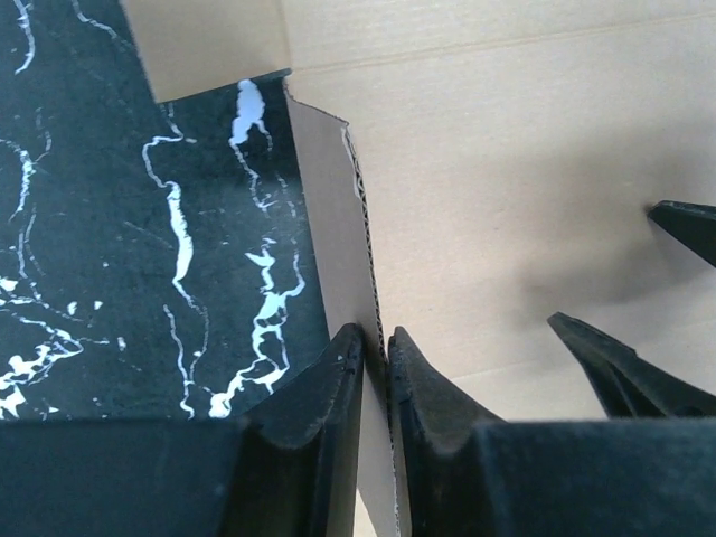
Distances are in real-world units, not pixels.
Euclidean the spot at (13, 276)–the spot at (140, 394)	3.3 in.
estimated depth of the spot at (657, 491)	1.2 in.
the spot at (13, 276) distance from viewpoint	8.9 in.
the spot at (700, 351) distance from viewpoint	12.1 in.
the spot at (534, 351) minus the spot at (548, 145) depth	2.2 in.
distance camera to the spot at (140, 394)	10.4 in.
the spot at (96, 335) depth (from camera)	9.7 in.
